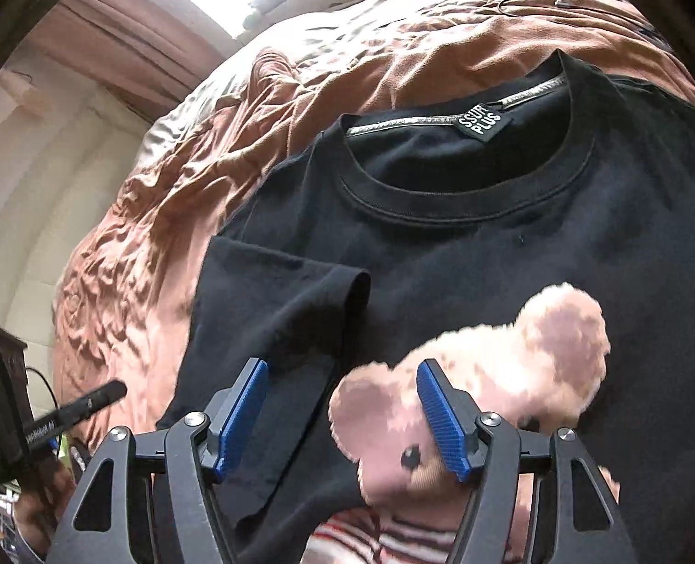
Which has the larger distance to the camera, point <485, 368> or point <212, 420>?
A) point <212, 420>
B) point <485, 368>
B
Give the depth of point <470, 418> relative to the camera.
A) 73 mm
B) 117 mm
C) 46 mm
A
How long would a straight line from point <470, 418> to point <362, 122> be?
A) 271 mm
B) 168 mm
B
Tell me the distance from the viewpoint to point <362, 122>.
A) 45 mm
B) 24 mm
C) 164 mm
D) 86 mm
C
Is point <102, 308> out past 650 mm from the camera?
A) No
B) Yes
A
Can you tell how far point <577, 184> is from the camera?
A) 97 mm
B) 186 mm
A
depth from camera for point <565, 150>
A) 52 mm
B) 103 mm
B
